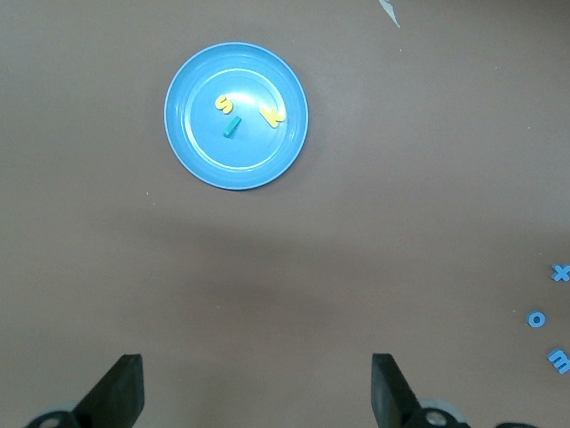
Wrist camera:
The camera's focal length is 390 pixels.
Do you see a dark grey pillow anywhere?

No

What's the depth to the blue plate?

555 millimeters

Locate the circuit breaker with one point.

Not visible

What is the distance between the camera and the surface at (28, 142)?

562 millimeters

